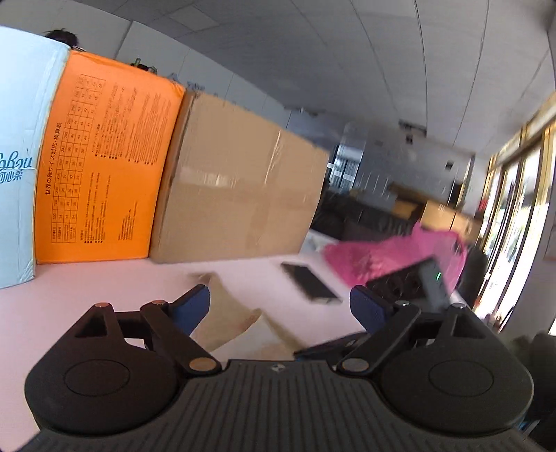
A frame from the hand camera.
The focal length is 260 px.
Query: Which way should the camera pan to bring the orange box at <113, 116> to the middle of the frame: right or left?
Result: left
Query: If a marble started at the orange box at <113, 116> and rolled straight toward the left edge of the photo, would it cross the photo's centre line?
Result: no
